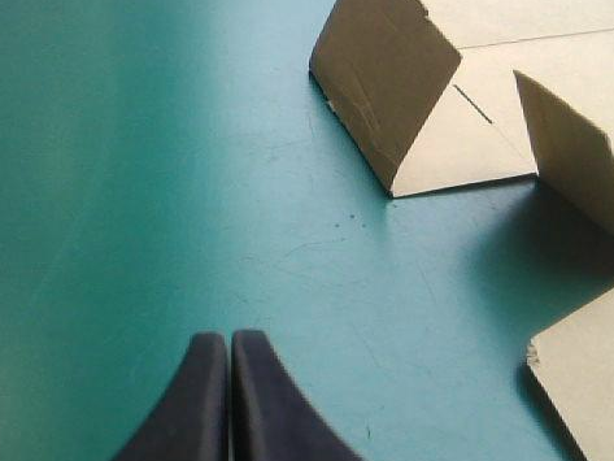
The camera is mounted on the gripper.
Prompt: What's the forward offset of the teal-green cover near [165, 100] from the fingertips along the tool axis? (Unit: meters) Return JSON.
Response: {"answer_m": 0.416}

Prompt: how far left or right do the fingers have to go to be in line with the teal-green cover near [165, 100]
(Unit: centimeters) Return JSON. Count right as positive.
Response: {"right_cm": -4.5}

